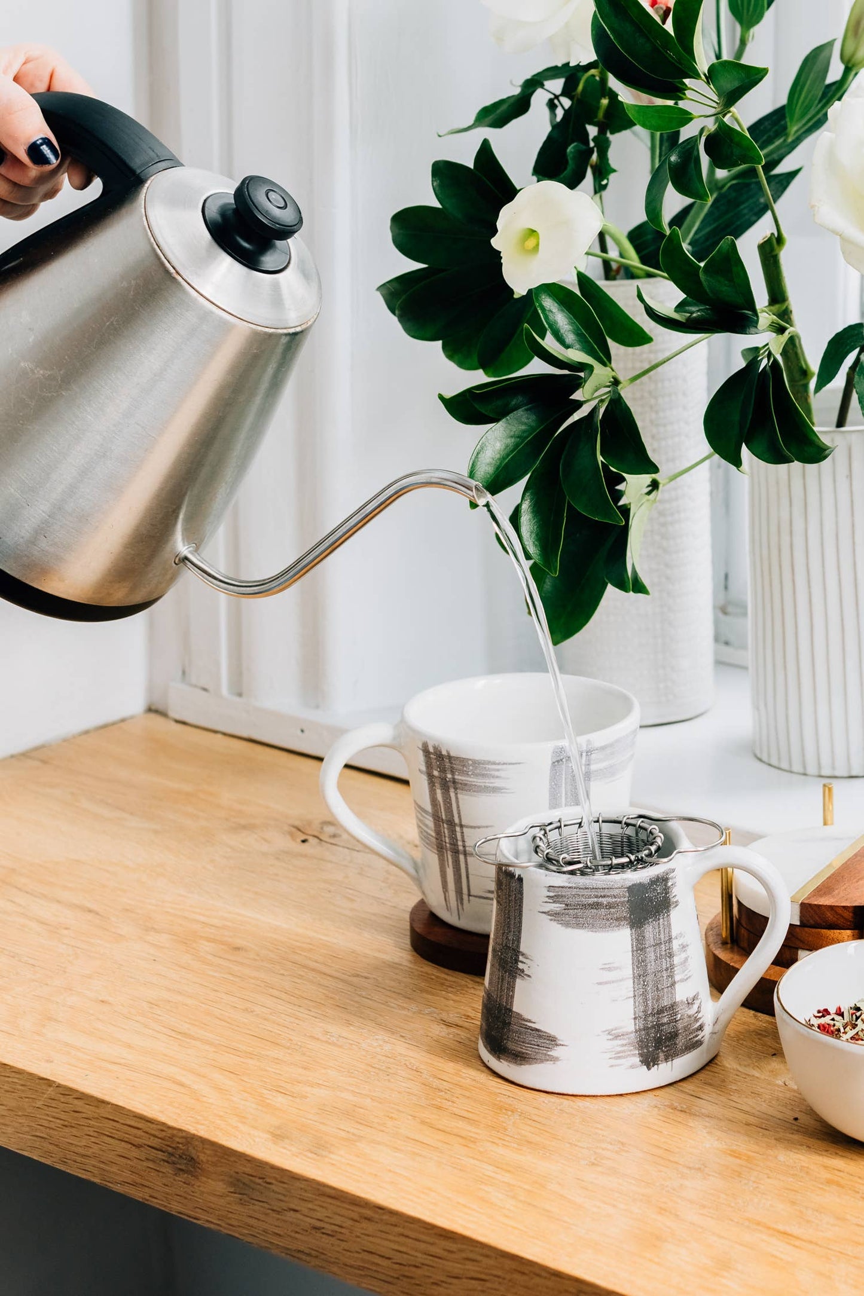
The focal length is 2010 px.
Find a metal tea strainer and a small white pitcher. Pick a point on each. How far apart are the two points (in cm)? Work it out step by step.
Metal tea strainer: pixel (575, 847), depth ≈ 81.8 cm
Small white pitcher: pixel (610, 963), depth ≈ 75.6 cm
Offset in the image plane ≈ 3.8 cm
Depth offset = 81.8 − 75.6 = 6.2 cm
Straight-line distance = √(offset in the image plane² + depth offset²) = √(3.8² + 6.2²) = 7.3 cm
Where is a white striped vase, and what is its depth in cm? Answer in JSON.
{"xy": [670, 547], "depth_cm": 113.5}
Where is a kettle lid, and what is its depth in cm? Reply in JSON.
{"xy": [236, 245], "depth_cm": 78.5}
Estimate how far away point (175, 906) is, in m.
0.944
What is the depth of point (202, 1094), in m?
0.776
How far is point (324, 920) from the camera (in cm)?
92.9
